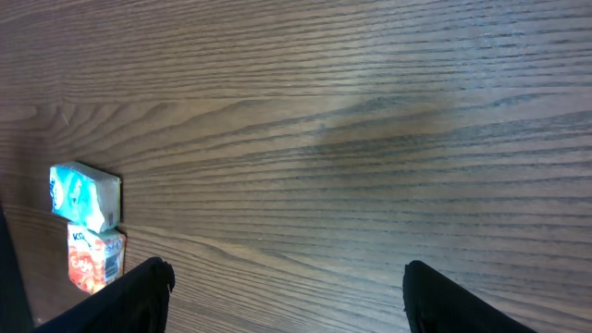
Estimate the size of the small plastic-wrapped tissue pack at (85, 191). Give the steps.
Real size: about 5.9 cm
Endpoints: (85, 166), (85, 227)
Size in the image = 227 - 166 = 61 px
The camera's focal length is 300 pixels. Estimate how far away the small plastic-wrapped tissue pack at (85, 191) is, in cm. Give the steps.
Depth = focal length * real size / size in the image = 300 * 5.9 / 61 = 29.0 cm
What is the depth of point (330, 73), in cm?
19.7
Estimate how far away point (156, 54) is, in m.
0.25
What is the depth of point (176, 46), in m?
0.24
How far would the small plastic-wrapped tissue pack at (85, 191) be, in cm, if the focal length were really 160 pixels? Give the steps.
Depth = focal length * real size / size in the image = 160 * 5.9 / 61 = 15.5 cm
